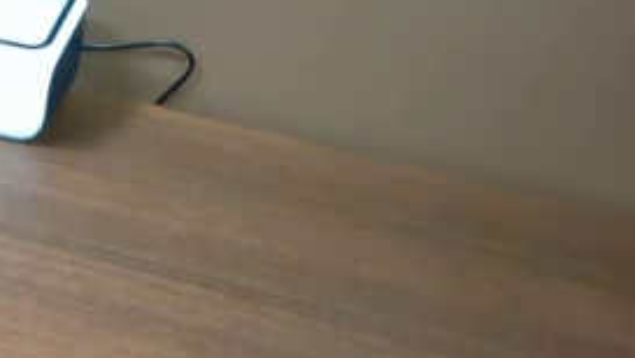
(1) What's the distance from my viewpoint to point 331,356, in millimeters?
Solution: The camera is 407 millimeters from point 331,356.
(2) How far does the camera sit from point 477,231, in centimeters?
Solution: Looks like 57.5 centimeters.
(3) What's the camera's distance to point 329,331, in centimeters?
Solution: Point 329,331 sits about 42.6 centimeters away.
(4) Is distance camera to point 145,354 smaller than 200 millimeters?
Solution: No
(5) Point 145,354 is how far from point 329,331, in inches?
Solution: Just about 4.2 inches.
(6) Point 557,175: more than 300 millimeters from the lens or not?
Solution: Yes
